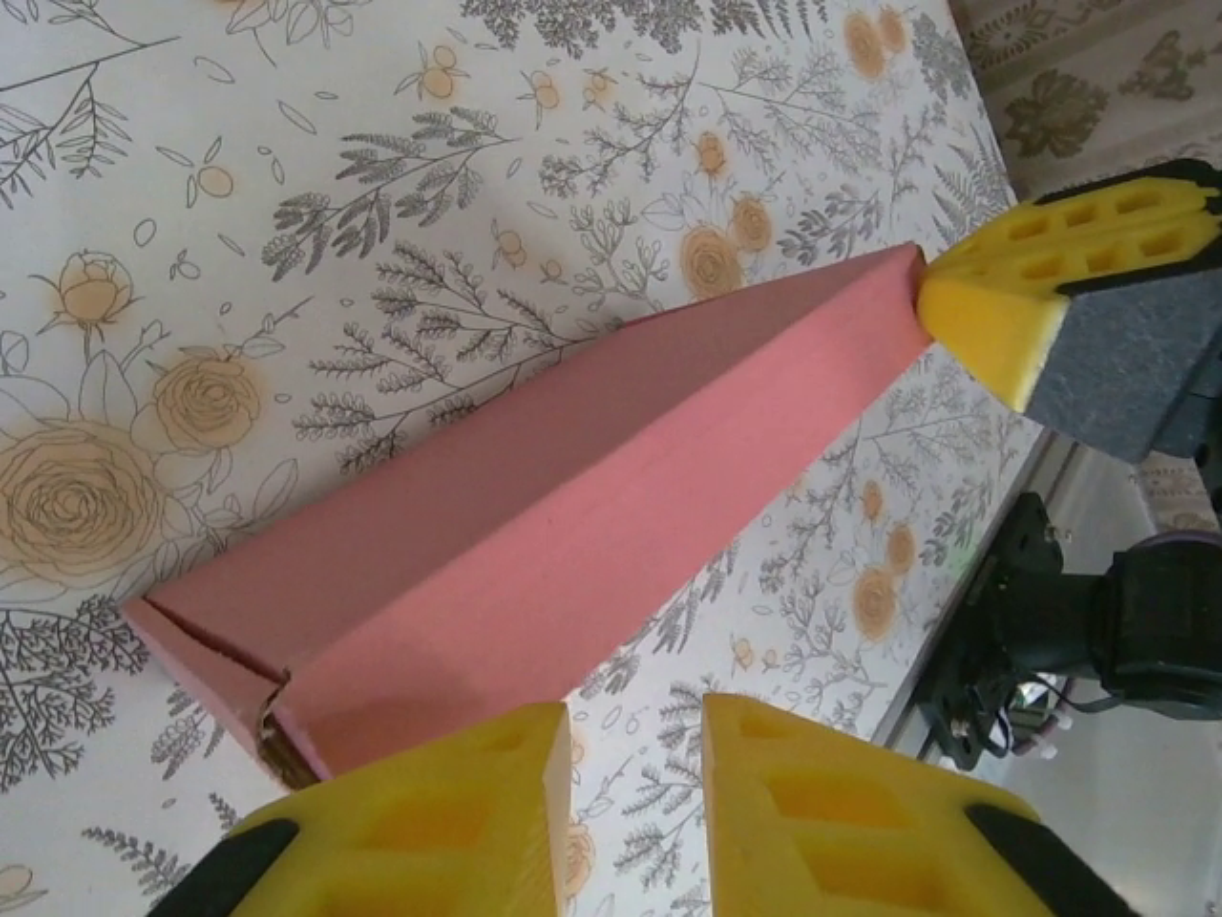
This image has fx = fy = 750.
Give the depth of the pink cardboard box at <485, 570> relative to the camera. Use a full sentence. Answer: The depth at the pink cardboard box at <485, 570> is 4.6 inches.
